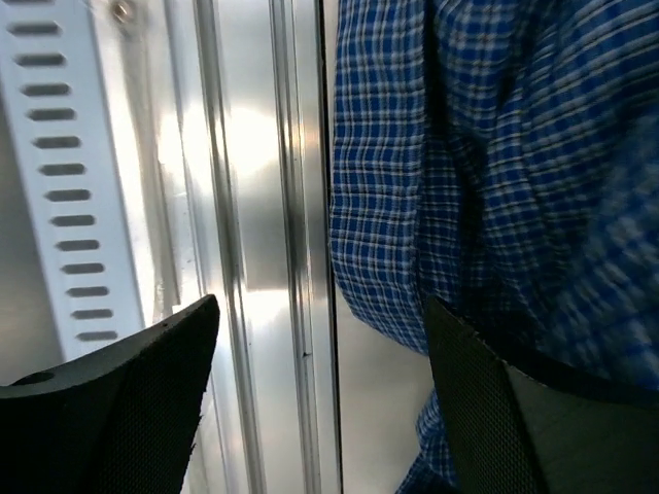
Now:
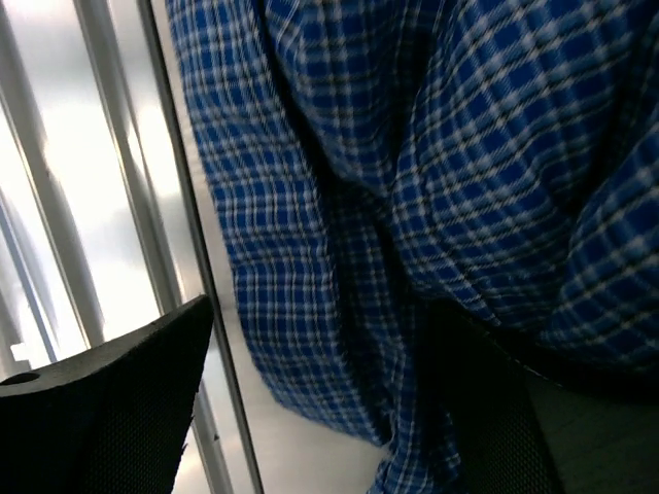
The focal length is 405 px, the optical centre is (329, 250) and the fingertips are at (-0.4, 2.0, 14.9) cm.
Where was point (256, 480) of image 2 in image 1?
[336, 396]
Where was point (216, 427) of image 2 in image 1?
[311, 342]
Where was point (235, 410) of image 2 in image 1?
[329, 320]
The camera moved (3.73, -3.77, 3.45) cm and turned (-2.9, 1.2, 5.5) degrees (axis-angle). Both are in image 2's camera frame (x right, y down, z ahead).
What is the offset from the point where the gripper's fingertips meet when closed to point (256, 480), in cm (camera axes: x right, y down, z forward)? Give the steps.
Match in image 1: (336, 396)
Lens distortion: small
Without the rotation = (336, 396) rotated by (2.9, -1.2, -5.5) degrees = (340, 372)
Disparity in y = 372 − 480 = -108 px
Pixels from centre = 372 − 250 = 122 px
Depth = (focal length × move down − pixels from centre × move ahead) / disparity = (405 × (-3.77) − 122 × 3.45) / (-108) = (-1526.85 − 420.9) / (-108) = -1947.75 / (-108) = 18.0 cm
Right of the camera = (x − centre x) × depth / focal length = (256 − 329) × 18.0 / 405 = -3.2 cm
Down from the camera = (y − centre y) × depth / focal length = (480 − 250) × 18.0 / 405 = 10.2 cm
From the fingertips = (right, down, depth) − fingertips = (-3.2, 10.2, 18.0) − (-0.4, 2.0, 14.9) = (-2.8, 8.2, 3.1) cm
Would closing now pinch that exact spot? no
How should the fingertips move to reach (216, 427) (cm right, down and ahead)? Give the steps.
Match in image 1: (311, 342)
Lens distortion: small
Without the rotation = (311, 342) rotated by (2.9, -1.2, -5.5) degrees = (311, 322)
Disparity in y = 322 − 427 = -105 px
Pixels from centre = 322 − 250 = 72 px
Depth = (focal length × move down − pixels from centre × move ahead) / disparity = (405 × (-3.77) − 72 × 3.45) / (-105) = (-1526.85 − 248.4) / (-105) = -1775.25 / (-105) = 16.9 cm
Right of the camera = (x − centre x) × depth / focal length = (216 − 329) × 16.9 / 405 = -4.7 cm
Down from the camera = (y − centre y) × depth / focal length = (427 − 250) × 16.9 / 405 = 7.4 cm
From the fingertips = (right, down, depth) − fingertips = (-4.7, 7.4, 16.9) − (-0.4, 2.0, 14.9) = (-4.3, 5.4, 2.0) cm
Would closing now pinch that exact spot? no
